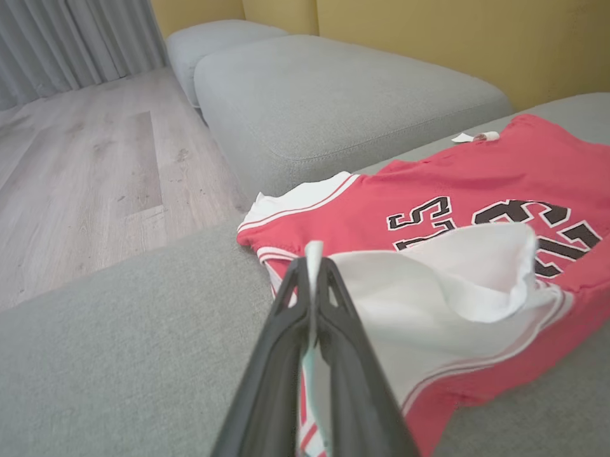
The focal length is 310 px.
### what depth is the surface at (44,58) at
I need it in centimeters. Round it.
It's 262 centimeters away.

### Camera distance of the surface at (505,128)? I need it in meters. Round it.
Somewhere near 0.42 meters.

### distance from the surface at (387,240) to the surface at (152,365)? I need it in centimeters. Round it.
They're about 21 centimeters apart.

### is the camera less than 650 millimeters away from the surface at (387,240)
Yes.

